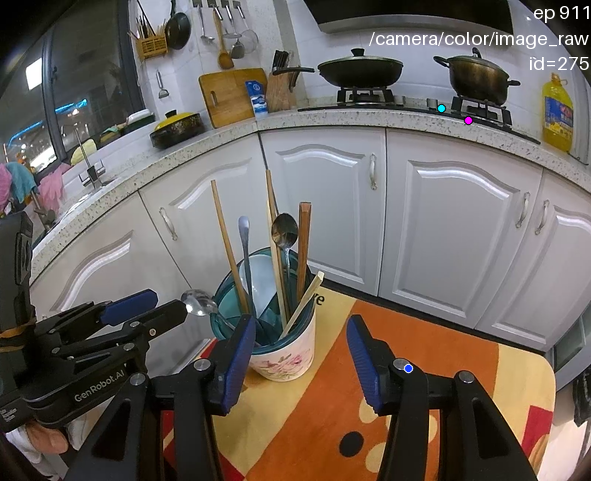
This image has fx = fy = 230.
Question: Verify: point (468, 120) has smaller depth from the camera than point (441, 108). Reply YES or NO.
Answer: YES

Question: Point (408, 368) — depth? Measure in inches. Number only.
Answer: 2.8

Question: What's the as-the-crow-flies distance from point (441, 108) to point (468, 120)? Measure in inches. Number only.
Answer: 9.3

